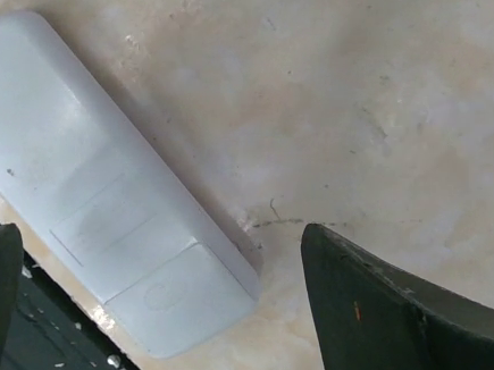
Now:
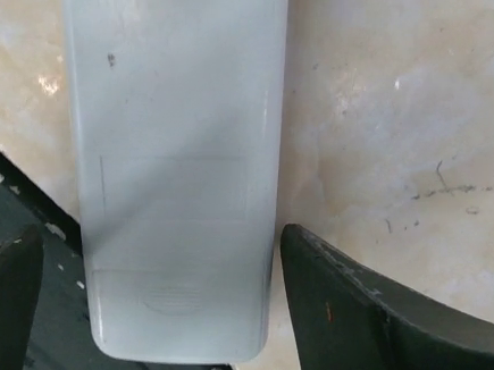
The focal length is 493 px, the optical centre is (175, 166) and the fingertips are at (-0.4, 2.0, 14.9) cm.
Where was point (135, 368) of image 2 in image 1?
[51, 348]
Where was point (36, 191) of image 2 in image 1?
out of view
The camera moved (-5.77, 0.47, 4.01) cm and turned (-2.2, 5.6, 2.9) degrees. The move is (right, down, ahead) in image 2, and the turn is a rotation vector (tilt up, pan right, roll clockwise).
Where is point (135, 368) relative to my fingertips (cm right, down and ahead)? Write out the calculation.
Match in image 1: (51, 348)
Lens distortion: small
Without the rotation = (51, 348) rotated by (2.2, -5.6, -2.9) degrees = (10, 339)
Shift in x = 10 - 135 = -125 px
Pixels from centre = 10 - 175 = -165 px
Depth = (focal length * move right - pixels from centre * move ahead) / shift = (493 * (-5.77) - (-165) * 4.01) / (-125) = (-2844.61 - (-661.65)) / (-125) = -2182.96 / (-125) = 17.5 cm
Right of the camera = (x - centre x) * depth / focal length = (135 - 175) * 17.5 / 493 = -1.4 cm
Down from the camera = (y - centre y) * depth / focal length = (368 - 166) * 17.5 / 493 = 7.2 cm
Offset = (right, down, depth) - fingertips = (-1.4, 7.2, 17.5) - (-0.4, 2.0, 14.9) = (-1.0, 5.2, 2.6) cm
Between the fingers? no
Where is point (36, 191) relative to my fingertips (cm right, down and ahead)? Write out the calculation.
Match in image 1: out of view, so can't triangulate
Depth by eye ≈ 15.3 cm
Right of the camera = (x - centre x) * depth / focal length = (36 - 175) * 15.3 / 493 = -4.3 cm
Down from the camera = (y - centre y) * depth / focal length = (191 - 166) * 15.3 / 493 = 0.8 cm
Offset = (right, down, depth) - fingertips = (-4.3, 0.8, 15.3) - (-0.4, 2.0, 14.9) = (-3.9, -1.2, 0.4) cm
Between the fingers? maybe
